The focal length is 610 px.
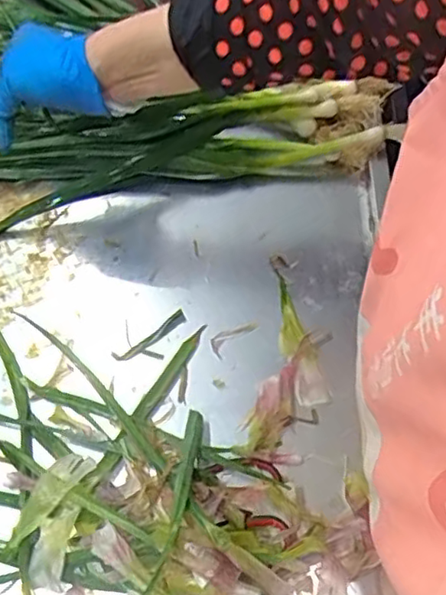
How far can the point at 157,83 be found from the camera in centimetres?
52.8

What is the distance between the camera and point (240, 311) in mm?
603

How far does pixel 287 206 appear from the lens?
0.667 m

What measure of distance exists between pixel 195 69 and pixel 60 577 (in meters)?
0.419

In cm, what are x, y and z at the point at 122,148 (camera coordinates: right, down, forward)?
(-10.4, -14.7, 64.5)

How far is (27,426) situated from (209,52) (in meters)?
0.346

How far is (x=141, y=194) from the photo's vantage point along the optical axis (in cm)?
66.7

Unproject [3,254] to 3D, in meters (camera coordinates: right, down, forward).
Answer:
(-0.229, -0.042, 0.638)

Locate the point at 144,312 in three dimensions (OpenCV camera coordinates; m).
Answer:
(-0.078, 0.018, 0.604)

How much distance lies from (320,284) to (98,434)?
261 millimetres

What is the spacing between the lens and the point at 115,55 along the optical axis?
0.509 m

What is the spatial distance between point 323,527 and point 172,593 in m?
0.138

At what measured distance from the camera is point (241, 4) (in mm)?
469

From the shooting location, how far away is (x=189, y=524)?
1.556 ft

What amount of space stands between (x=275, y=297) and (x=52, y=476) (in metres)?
0.271

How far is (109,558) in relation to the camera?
0.470 meters

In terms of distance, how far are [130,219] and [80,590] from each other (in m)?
0.372

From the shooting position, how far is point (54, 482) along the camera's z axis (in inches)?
19.68
